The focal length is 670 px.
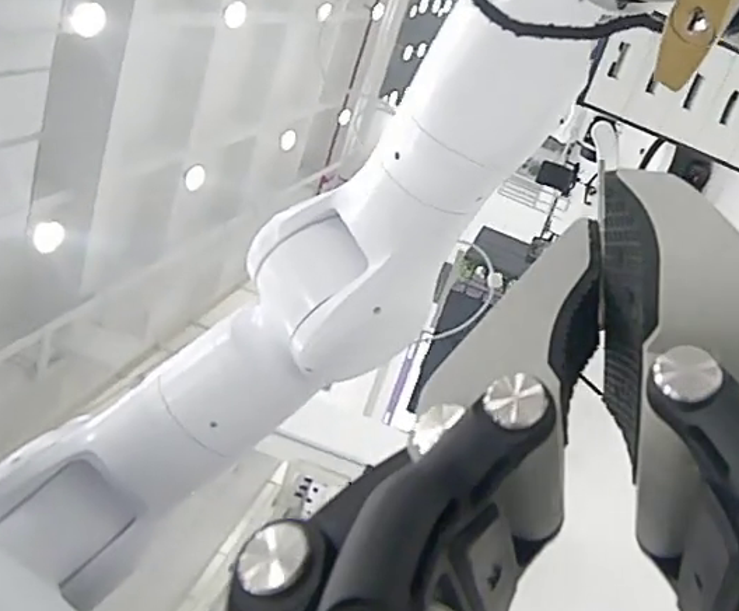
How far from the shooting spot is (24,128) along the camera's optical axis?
4074 millimetres

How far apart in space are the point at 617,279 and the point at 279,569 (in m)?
0.065

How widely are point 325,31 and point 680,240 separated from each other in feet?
21.371

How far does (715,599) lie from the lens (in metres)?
0.074

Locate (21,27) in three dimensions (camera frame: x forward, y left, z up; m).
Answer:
(3.761, 1.713, 1.388)

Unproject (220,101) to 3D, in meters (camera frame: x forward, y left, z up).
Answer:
(5.375, 1.066, 1.511)

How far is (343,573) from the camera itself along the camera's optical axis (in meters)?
0.074

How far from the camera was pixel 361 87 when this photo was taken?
6.683 m

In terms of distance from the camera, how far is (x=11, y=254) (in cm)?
443.3

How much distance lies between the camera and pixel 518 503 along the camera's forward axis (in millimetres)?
85

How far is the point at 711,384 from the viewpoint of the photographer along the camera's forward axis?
7.7 cm

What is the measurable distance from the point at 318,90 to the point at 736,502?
257.76 inches

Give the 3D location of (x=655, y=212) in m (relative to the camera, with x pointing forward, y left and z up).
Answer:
(0.101, -0.047, 0.014)

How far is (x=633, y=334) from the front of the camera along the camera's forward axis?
0.101 m

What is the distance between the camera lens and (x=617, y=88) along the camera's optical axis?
165.2cm

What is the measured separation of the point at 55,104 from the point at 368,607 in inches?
182.22
